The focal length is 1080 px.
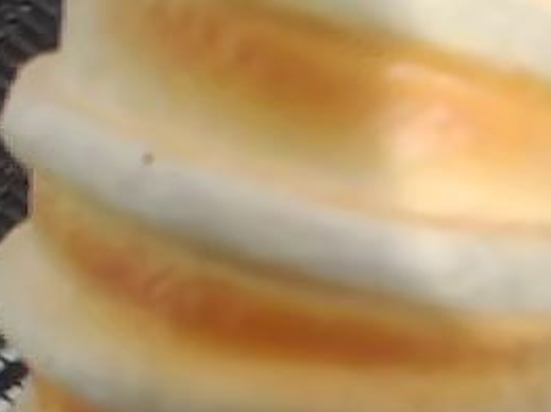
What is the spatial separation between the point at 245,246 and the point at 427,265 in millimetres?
14

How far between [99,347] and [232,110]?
0.070 feet

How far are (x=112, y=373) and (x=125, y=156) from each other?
0.02 metres

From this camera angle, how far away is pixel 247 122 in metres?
0.08

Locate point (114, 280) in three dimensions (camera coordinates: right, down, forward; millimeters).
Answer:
(-13, 6, 84)

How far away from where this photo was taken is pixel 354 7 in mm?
76

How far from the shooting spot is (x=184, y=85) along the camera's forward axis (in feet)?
0.27

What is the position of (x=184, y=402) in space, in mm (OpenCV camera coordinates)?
(-7, 15, 81)

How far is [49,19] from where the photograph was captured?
255 mm

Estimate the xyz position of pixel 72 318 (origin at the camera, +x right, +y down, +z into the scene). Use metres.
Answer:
(-0.016, 0.009, 0.086)

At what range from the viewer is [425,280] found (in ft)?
0.26

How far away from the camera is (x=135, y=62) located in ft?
0.27

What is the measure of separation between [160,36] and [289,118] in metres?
0.01

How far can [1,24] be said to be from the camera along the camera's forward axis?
0.844 ft

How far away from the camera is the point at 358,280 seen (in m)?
0.08

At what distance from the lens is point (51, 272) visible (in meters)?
0.09
